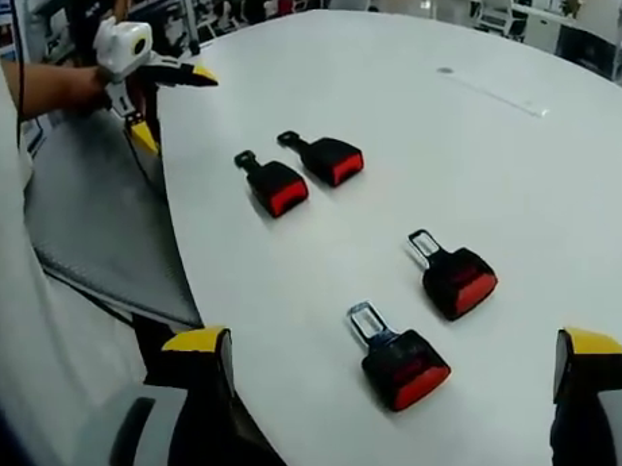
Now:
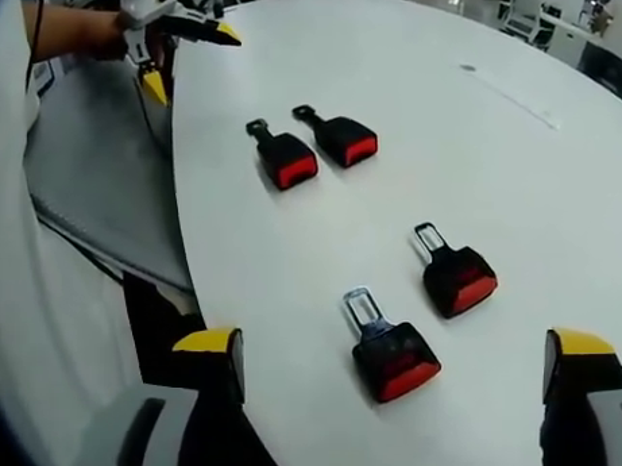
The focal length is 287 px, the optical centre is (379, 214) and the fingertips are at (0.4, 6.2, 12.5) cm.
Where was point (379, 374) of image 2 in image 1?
[389, 383]
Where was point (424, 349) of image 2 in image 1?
[431, 353]
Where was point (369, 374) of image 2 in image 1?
[380, 385]
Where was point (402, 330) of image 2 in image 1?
[407, 337]
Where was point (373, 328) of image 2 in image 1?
[378, 340]
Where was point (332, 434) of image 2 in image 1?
[351, 446]
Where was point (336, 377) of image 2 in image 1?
[348, 391]
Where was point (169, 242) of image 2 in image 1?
[174, 281]
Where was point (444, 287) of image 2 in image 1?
[444, 290]
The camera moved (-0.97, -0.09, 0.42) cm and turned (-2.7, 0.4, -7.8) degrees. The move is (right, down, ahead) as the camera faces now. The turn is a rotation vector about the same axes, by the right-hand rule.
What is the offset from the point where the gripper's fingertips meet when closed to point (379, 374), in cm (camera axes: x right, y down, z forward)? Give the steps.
In image 1: (389, 383)
Lens distortion: too large to triangulate
Depth by eye ≈ 16.6 cm
Right of the camera ≈ -0.1 cm
Down from the camera ≈ 10.4 cm
From the fingertips = (right, down, depth) - fingertips = (-0.1, 10.4, 16.6) - (0.4, 6.2, 12.5) = (-0.5, 4.2, 4.1) cm
Between the fingers? no
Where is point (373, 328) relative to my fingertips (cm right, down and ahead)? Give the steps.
In image 1: (378, 340)
Lens distortion: small
Without the rotation = (378, 340) rotated by (2.7, -0.4, 7.8) degrees = (360, 323)
Shift in x = 360 - 373 = -13 px
Pixels from centre = 360 - 379 = -19 px
Depth = (focal length × move right - pixels from centre × move ahead) / shift = (287 × (-0.97) - (-19) × 0.42) / (-13) = (-278.39 - (-7.98)) / (-13) = -270.41 / (-13) = 20.8 cm
Right of the camera ≈ -0.5 cm
Down from the camera ≈ 8.8 cm
From the fingertips = (right, down, depth) - fingertips = (-0.5, 8.8, 20.8) - (0.4, 6.2, 12.5) = (-0.9, 2.6, 8.3) cm
Between the fingers? no
